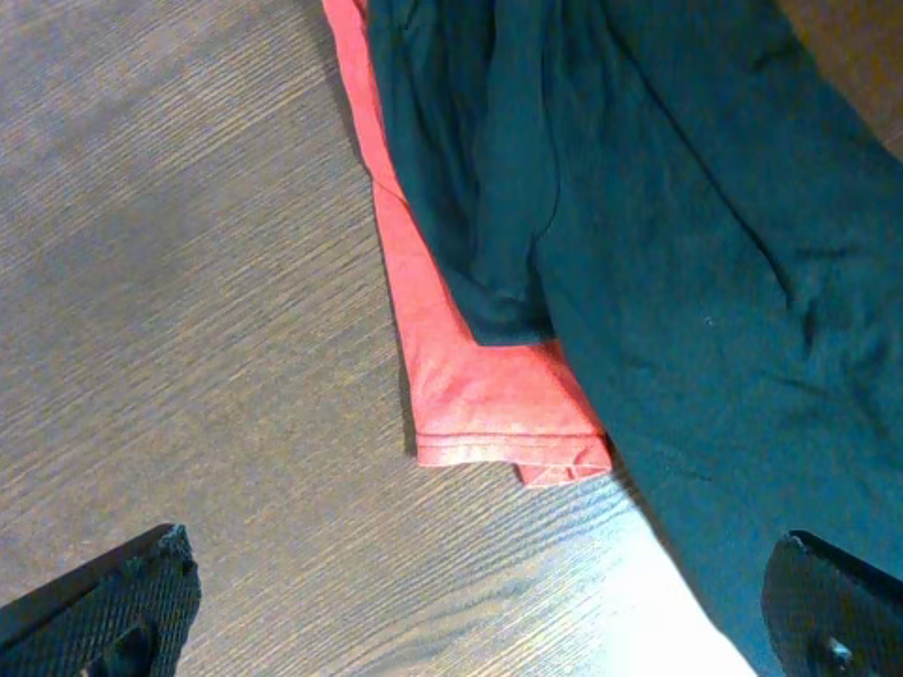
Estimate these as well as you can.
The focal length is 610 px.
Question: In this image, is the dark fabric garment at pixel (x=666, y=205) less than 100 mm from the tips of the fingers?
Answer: Nope.

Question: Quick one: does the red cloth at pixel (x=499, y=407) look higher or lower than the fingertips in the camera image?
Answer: The red cloth at pixel (x=499, y=407) is higher in the camera image.

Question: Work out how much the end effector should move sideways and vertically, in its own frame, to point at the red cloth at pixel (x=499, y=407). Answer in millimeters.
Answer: It's 8 mm to the right and 85 mm down in the gripper's frame.

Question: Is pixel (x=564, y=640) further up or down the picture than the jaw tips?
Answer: Pixel (x=564, y=640) is further down in the picture.

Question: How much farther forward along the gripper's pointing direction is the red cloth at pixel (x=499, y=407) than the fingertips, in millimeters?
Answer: Still 186 mm.

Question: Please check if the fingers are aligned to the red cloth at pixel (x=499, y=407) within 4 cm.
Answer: Nope.

